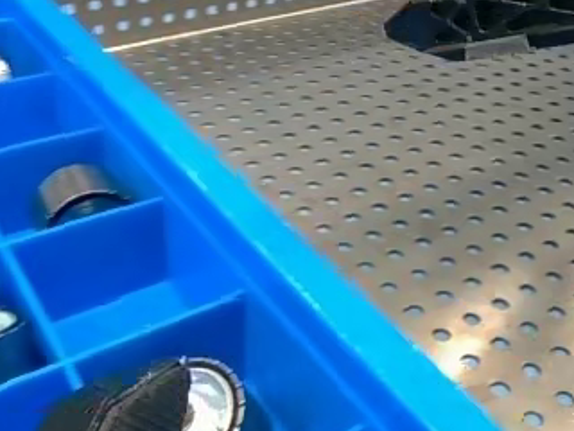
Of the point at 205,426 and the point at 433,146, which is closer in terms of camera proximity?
the point at 205,426

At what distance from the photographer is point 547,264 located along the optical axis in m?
0.308

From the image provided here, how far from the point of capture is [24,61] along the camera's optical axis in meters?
0.311

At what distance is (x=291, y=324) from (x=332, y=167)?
0.198 m

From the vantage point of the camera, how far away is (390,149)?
386mm

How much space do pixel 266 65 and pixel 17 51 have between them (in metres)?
0.179

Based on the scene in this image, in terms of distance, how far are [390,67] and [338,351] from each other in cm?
33.7

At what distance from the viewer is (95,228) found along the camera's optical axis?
22.7 cm

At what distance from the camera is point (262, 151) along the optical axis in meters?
0.378

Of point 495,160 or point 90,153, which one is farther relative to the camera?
point 495,160

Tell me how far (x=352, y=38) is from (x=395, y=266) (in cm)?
24.7

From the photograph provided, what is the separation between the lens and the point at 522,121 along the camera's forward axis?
0.416m

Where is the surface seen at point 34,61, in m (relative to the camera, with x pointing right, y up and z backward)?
(-0.100, 0.061, -0.300)

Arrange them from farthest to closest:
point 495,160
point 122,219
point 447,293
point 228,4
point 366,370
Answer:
1. point 228,4
2. point 495,160
3. point 447,293
4. point 122,219
5. point 366,370

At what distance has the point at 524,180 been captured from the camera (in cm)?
36.1

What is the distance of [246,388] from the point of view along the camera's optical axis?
21.7cm

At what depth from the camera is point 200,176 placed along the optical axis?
0.211 metres

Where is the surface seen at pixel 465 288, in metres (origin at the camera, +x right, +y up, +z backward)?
(0.076, -0.031, -0.296)

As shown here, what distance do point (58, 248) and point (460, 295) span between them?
0.159 metres

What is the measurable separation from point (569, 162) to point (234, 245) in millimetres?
247

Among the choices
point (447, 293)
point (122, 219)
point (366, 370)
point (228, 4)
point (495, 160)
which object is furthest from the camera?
point (228, 4)

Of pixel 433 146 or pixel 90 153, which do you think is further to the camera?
pixel 433 146

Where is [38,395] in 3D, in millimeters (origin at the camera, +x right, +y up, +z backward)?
(-61, -45, -177)
